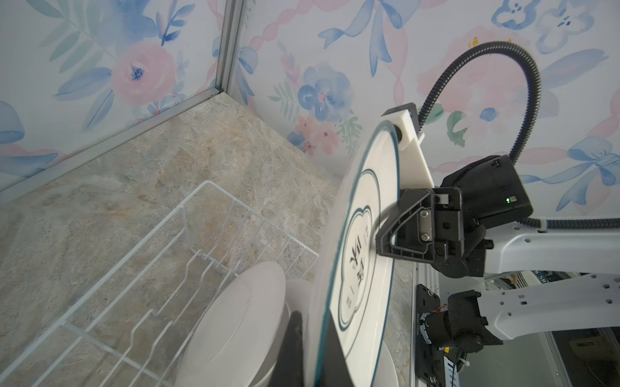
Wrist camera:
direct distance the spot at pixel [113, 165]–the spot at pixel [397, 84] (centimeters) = 59.7
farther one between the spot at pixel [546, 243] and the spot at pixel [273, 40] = spot at pixel [273, 40]
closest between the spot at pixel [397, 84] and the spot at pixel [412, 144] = spot at pixel [412, 144]
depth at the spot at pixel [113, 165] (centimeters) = 38.6
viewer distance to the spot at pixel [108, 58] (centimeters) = 35.2
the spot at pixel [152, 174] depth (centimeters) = 40.8
